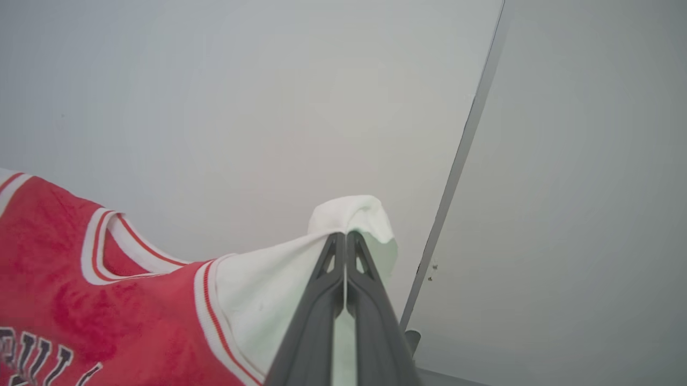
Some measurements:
Prompt: Compute the depth of the spot at (159, 201) in camera coordinates. [cm] Roughly is fine. Leave out the unit.
Response: 55

Prompt: Is it the case that the spot at (394, 166) lies farther from the camera than the spot at (531, 343)? True or false?
Response: false

Prompt: Is the spot at (610, 197) or is the spot at (436, 34) the farther one from the camera?
Response: spot at (610, 197)

Prompt: Less than 100 centimetres from the camera: is that where the spot at (50, 171) is? True or false?
Response: true

Prompt: I'd like the distance from the camera to the spot at (439, 176). [cm] Roughly is fine. Leave out the unit.
Response: 48

